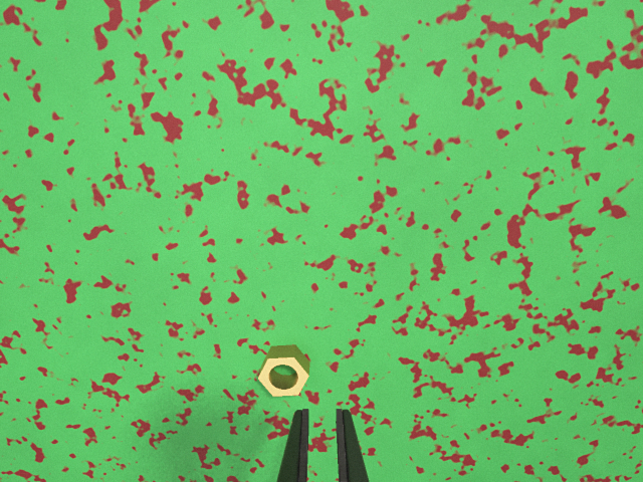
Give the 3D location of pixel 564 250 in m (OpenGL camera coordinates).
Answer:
(0.099, -0.004, -0.175)

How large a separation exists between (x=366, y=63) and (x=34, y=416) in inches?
8.72

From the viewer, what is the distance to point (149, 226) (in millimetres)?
176

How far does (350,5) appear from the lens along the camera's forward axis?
148 mm

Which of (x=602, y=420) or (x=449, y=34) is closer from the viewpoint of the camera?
(x=449, y=34)

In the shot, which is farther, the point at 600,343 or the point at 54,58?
the point at 600,343

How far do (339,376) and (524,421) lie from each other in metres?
0.091

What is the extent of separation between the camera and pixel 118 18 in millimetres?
152

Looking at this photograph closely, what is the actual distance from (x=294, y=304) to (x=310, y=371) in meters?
0.034

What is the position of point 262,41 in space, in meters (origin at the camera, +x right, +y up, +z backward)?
(-0.021, 0.071, -0.153)

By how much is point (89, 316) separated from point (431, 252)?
151mm

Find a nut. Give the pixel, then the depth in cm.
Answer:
(282, 381), 19.3 cm

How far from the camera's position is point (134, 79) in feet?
0.518

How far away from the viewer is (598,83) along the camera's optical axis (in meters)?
0.154

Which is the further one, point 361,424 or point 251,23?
point 361,424

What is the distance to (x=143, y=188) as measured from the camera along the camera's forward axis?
0.171 m

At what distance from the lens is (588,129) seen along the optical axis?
16.0 cm

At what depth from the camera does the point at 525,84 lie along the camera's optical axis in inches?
6.11
